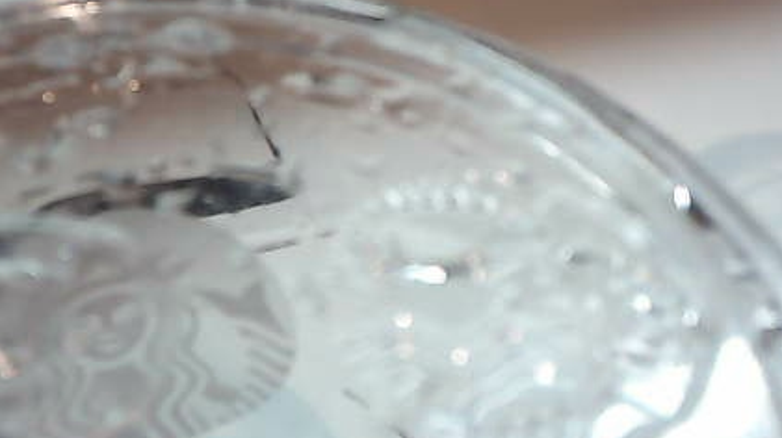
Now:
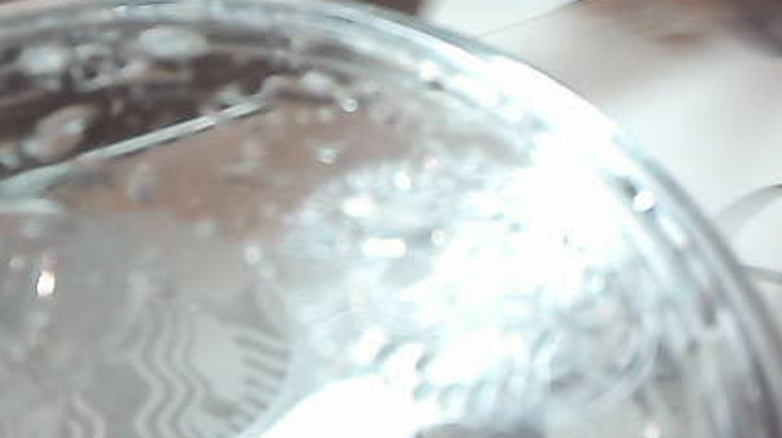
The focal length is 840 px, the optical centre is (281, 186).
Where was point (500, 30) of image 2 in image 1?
out of view
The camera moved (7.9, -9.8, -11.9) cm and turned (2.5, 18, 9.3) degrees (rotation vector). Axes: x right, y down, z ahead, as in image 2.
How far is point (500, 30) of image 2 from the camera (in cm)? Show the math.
Same point in image 1: out of view, so can't triangulate
Depth ≈ 70.6 cm
